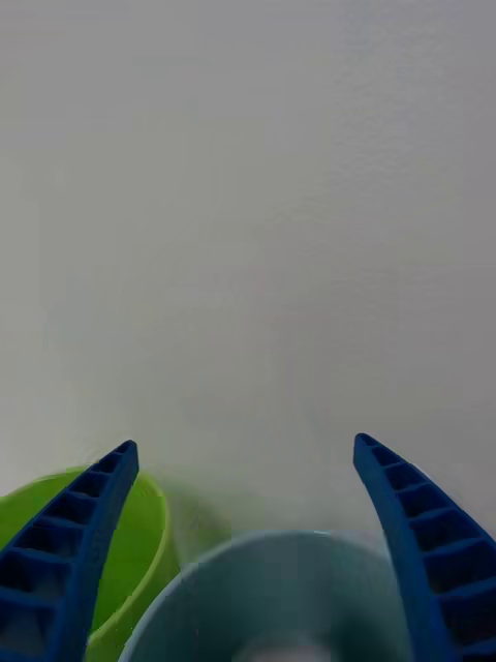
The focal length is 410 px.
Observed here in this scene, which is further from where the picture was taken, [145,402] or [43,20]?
[145,402]

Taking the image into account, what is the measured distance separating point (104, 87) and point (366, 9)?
15.3cm

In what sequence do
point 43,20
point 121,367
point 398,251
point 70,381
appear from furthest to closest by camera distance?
1. point 70,381
2. point 121,367
3. point 43,20
4. point 398,251

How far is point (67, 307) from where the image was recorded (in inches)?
12.94

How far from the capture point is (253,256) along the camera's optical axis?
0.776 ft

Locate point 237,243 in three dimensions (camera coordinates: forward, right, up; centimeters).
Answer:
(23.9, -0.4, 5.3)

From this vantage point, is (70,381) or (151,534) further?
(70,381)

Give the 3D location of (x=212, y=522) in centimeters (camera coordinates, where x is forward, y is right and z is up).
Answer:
(34.0, -2.6, -15.8)

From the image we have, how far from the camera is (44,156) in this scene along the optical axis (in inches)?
10.96

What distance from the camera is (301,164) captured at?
8.21 inches

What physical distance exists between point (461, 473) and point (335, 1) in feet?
0.790

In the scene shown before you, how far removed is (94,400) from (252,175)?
245 mm

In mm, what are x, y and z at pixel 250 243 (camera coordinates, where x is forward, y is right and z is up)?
(235, 4, 52)

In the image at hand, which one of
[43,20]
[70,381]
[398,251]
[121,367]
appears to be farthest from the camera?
[70,381]

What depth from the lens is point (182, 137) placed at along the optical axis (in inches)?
9.09

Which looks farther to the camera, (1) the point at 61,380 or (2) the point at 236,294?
(1) the point at 61,380

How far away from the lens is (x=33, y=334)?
372 mm

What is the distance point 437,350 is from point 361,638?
0.185 meters

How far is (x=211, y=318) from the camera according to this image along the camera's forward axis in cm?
26.3

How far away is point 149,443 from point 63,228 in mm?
184

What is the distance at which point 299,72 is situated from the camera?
0.634 ft

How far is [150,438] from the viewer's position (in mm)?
340

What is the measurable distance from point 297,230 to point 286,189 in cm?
2.2
